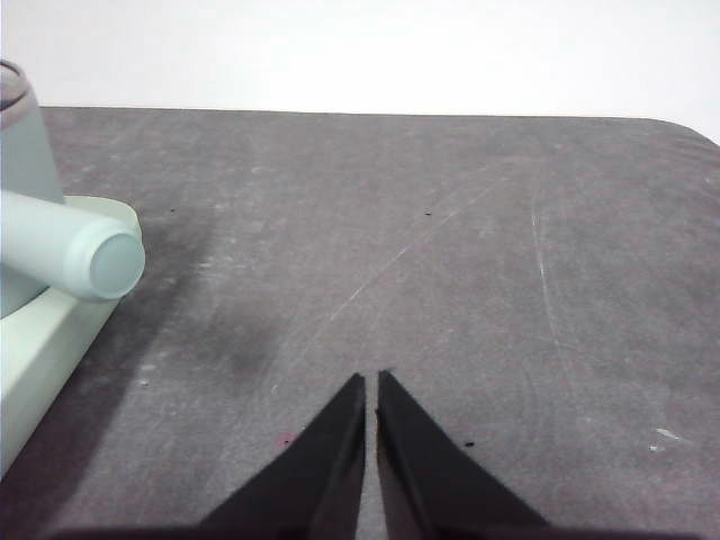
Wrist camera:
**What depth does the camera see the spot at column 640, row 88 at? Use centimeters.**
Its depth is about 65.3 cm.

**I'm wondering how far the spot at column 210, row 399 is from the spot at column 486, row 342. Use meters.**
Somewhere around 0.163 m.

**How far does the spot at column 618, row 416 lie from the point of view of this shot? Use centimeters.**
The camera is 26.7 cm from the spot at column 618, row 416.

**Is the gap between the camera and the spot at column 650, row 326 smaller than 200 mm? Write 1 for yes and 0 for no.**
0

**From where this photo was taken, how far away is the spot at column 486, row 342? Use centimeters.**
Roughly 31.2 cm.

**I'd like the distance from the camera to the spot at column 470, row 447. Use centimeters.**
That's 24.9 cm.

